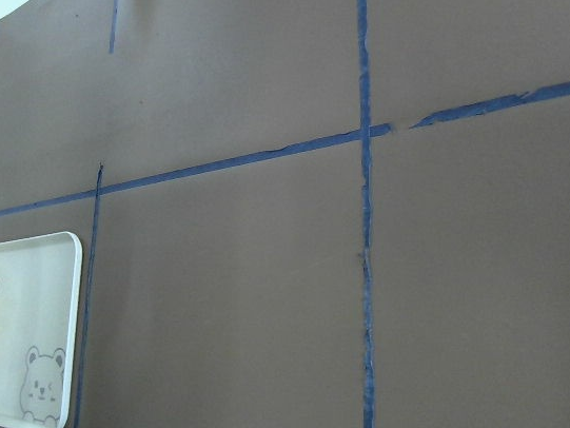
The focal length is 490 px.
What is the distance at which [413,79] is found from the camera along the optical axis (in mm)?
421

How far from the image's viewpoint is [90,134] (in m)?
0.701

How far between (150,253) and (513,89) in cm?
42.1

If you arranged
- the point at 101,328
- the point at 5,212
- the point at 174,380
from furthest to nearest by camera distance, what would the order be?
1. the point at 5,212
2. the point at 101,328
3. the point at 174,380

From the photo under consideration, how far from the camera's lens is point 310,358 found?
43.3 cm

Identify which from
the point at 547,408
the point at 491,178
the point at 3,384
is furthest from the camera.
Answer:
the point at 3,384

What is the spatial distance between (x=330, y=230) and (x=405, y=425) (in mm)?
171

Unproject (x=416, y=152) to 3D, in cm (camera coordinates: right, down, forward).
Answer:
(11.0, -5.2, 40.8)

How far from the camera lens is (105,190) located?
65.5cm

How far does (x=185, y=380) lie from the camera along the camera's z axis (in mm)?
514

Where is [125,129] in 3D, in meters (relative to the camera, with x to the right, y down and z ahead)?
(-0.213, -0.114, 0.653)

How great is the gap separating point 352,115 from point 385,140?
0.044 metres

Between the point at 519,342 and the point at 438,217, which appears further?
the point at 438,217

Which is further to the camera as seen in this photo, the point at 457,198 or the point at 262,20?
the point at 262,20

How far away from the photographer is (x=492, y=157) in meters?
0.372

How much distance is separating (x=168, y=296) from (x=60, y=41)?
512 millimetres

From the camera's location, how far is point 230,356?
1.593 ft

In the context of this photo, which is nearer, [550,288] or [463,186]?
[550,288]

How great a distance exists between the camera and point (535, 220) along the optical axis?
347 mm

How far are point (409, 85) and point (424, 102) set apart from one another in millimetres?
22

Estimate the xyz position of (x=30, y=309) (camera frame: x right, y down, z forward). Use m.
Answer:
(-0.373, 0.140, 0.710)

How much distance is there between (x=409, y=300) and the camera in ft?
1.280

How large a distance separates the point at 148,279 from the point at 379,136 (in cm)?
32.1
